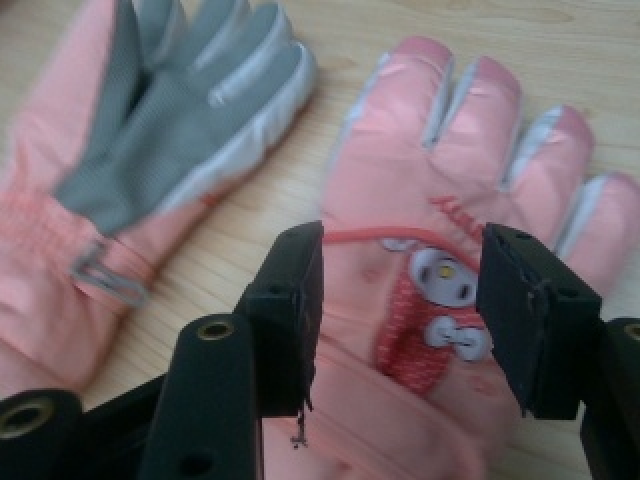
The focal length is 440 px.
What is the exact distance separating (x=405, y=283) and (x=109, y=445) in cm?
10.1

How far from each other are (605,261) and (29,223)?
0.711ft

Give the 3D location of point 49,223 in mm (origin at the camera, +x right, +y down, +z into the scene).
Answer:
(-104, -7, 178)

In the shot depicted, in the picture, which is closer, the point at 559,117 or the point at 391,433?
the point at 391,433

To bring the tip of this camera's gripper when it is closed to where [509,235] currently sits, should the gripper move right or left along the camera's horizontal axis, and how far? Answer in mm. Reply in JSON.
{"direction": "right", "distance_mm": 22}

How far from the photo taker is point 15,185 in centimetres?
19.1

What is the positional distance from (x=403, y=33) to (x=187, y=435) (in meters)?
0.233

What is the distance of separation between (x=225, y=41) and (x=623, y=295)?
209 mm

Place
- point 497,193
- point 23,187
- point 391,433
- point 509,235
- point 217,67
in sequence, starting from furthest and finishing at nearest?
point 217,67 > point 23,187 > point 497,193 > point 391,433 > point 509,235

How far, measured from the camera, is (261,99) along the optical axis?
19.9 centimetres

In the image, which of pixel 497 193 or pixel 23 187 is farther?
pixel 23 187

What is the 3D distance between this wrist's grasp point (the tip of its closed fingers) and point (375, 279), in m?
0.040

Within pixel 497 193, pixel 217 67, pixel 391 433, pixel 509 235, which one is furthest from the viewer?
pixel 217 67

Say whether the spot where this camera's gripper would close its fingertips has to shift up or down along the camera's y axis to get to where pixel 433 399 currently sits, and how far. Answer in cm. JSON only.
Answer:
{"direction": "down", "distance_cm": 4.4}

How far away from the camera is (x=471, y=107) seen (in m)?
0.164

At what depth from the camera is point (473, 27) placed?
220 mm

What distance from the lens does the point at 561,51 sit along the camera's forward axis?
0.655 ft

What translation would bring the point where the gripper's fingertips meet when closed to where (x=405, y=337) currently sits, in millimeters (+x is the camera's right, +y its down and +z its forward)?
(9, 25, 29)

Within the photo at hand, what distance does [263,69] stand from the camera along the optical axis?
8.21 inches

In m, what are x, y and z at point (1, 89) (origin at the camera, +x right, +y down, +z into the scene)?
(-0.202, -0.096, 0.294)

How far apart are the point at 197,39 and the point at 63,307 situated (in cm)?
14.1

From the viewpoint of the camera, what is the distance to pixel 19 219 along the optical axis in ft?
0.600

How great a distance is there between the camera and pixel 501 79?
0.561 ft

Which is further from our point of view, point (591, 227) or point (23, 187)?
point (23, 187)

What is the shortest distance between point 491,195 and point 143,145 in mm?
142

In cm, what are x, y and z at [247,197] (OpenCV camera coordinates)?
(-3.3, -2.0, 20.6)

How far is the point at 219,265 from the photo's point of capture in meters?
0.194
